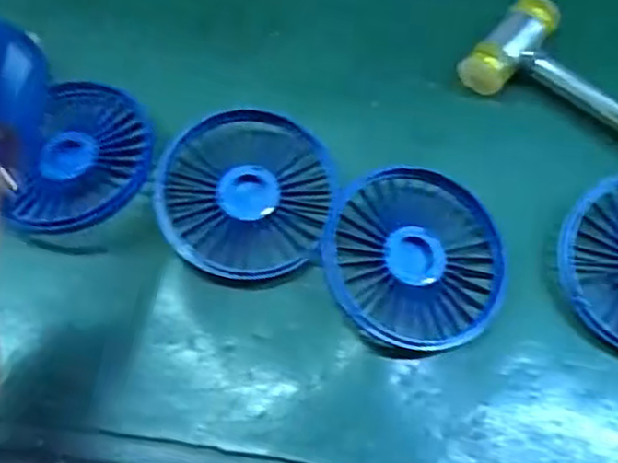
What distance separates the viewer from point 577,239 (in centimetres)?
34.4

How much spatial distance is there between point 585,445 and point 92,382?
0.23 m

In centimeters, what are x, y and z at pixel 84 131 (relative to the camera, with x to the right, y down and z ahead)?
(-11.5, -5.1, 36.0)

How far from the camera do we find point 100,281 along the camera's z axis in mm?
345

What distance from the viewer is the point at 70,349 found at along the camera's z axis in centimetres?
33.9

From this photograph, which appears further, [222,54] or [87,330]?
[222,54]

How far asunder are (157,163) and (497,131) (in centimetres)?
18.1

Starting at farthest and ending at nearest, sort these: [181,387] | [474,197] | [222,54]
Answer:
[222,54] → [474,197] → [181,387]

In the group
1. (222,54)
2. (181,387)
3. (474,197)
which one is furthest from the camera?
(222,54)

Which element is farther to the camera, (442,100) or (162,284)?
(442,100)

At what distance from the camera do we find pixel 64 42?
1.290 feet

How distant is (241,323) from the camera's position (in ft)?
1.10

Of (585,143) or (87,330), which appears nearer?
(87,330)

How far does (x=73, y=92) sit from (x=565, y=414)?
0.949 feet

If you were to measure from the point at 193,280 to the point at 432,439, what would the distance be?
0.439 feet

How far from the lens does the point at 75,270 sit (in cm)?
34.0

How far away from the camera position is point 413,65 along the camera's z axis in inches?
15.53

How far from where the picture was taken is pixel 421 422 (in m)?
0.32

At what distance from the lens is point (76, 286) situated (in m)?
0.34

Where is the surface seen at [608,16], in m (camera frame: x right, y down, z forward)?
(0.169, -0.122, 0.408)

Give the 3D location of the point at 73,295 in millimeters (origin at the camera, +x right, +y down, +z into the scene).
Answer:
(-115, 31, 340)

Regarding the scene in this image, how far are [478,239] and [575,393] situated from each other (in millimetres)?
83

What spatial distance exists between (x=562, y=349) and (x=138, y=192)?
21.5 cm
